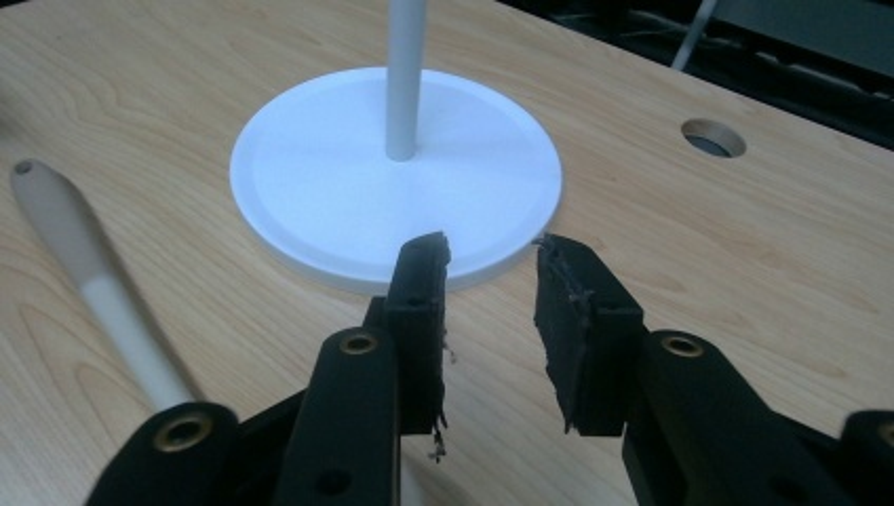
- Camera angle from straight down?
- 40 degrees.
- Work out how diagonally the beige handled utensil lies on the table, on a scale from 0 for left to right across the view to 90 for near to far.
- 44 degrees.
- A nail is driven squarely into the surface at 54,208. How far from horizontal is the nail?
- 81 degrees.
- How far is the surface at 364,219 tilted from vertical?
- 89 degrees.
